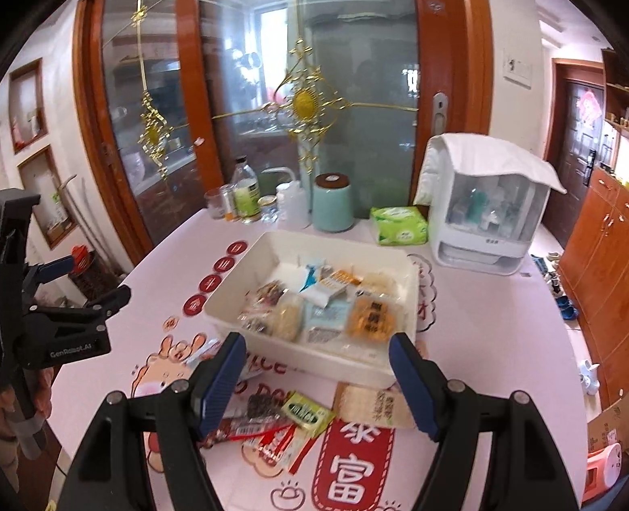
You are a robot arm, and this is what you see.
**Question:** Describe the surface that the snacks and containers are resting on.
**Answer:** They are on a table with a pale pink cover printed with cartoons and red Chinese characters.

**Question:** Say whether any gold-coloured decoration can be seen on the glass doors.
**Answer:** Yes, there is.

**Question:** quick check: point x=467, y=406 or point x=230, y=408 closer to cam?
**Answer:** point x=467, y=406

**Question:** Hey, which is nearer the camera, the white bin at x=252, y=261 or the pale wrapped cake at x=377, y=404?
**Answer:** the pale wrapped cake

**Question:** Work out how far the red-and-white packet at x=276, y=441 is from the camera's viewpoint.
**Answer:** 257 mm

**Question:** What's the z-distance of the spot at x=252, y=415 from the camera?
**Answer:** 279 mm

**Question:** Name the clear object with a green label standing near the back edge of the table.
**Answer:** A bottle

